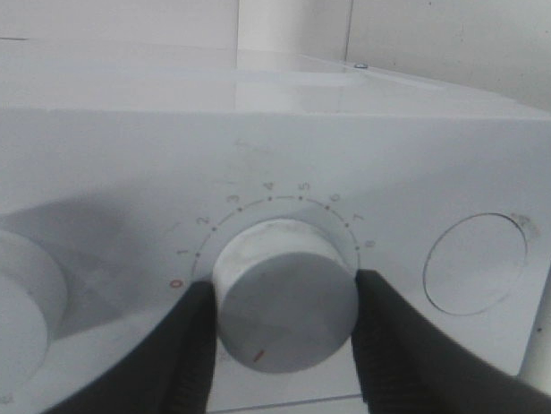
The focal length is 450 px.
Operator: Kindly provide the distance between the red tick located at (261, 355) and the round button located at (475, 263). Measure in inches. Answer in a sentence.
Robot: The red tick located at (261, 355) and the round button located at (475, 263) are 2.9 inches apart.
Operator: is the red tick located at (261, 355) behind the round button located at (475, 263) depth-wise
(Y/N)
Robot: N
Operator: I want to know how far pixel (58, 181) is from the camera. Measure in inches. Tell me briefly.
Robot: The depth at pixel (58, 181) is 4.1 inches.
